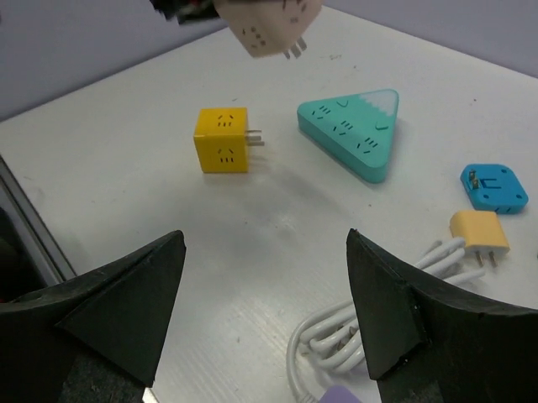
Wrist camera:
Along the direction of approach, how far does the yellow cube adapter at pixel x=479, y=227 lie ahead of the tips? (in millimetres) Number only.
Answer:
107
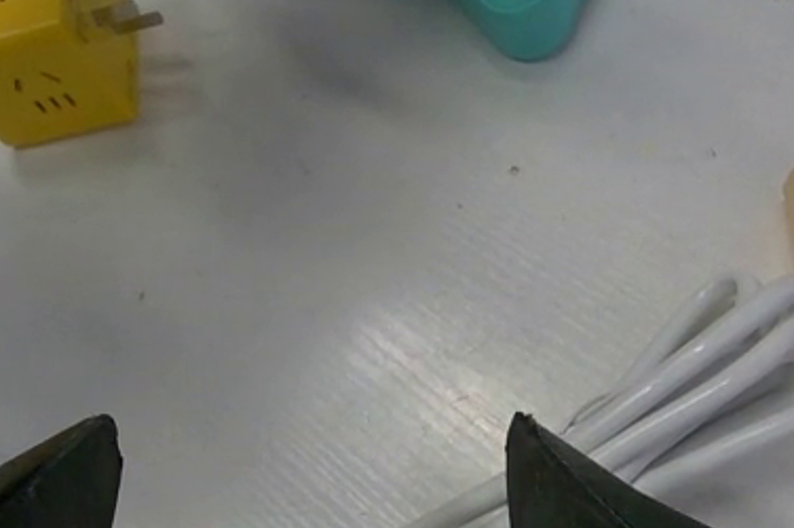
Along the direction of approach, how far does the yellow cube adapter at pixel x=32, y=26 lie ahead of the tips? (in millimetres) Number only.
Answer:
185
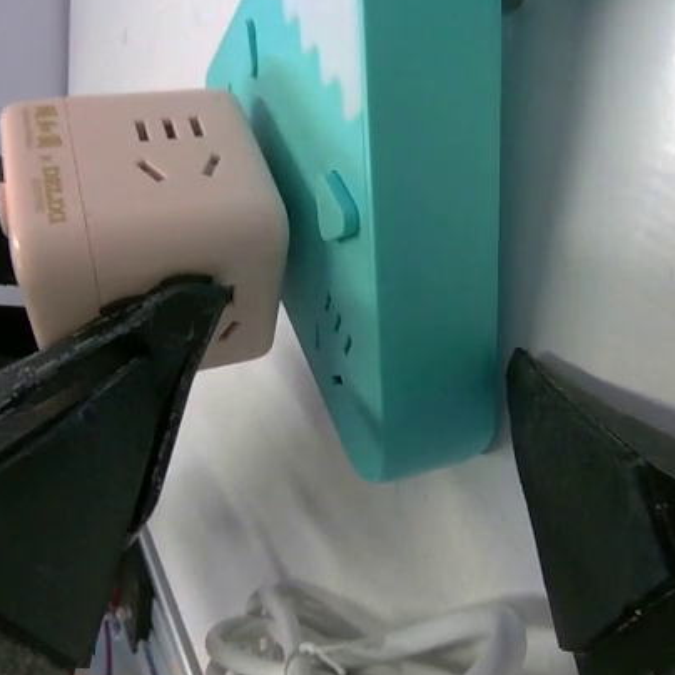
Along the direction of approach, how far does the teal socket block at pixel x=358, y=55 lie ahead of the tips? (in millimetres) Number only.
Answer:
23
